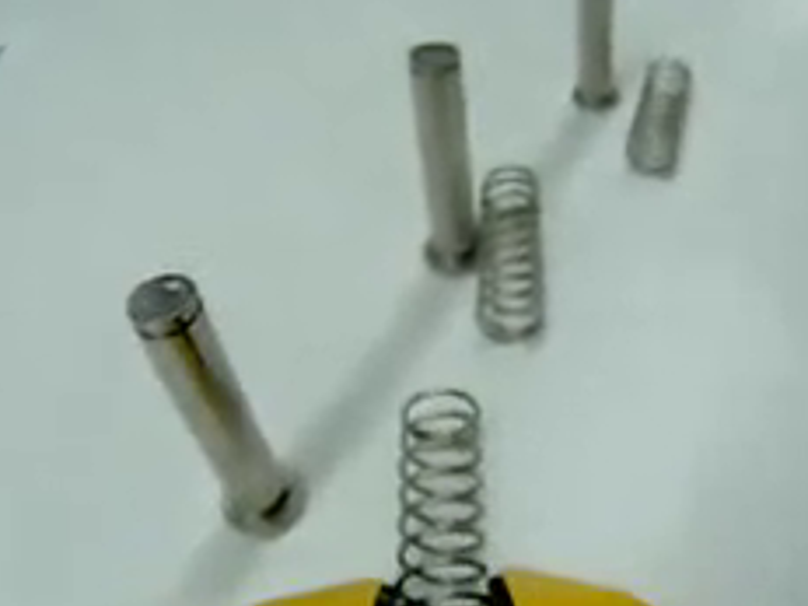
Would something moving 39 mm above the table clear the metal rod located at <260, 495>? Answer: no
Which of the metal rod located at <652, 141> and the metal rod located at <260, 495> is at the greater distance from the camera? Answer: metal rod located at <652, 141>
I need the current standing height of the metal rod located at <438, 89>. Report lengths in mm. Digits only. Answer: 57
